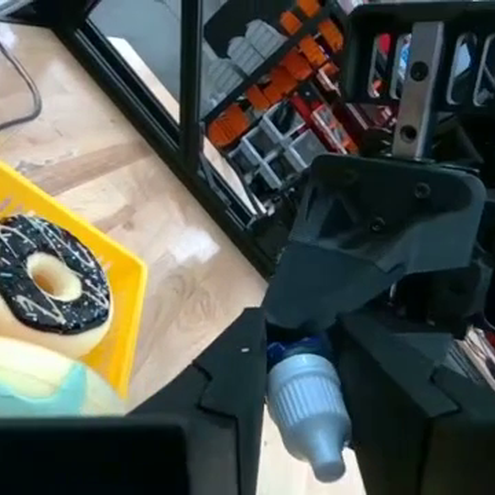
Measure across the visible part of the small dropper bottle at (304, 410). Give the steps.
Physical size ≈ 1.5 cm
Endpoints: (272, 419), (344, 401)
Size in the image = √((344 - 272)² + (419 - 401)²) = 74 px
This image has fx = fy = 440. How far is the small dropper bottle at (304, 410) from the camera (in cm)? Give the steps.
Depth = focal length × physical size / size in the image = 440 × 1.5 / 74 = 8.9 cm
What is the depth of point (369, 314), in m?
0.139
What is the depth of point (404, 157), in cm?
15.0
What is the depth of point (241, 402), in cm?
6.2
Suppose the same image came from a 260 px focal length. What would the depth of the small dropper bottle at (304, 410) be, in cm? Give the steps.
Depth = focal length × physical size / size in the image = 260 × 1.5 / 74 = 5.3 cm
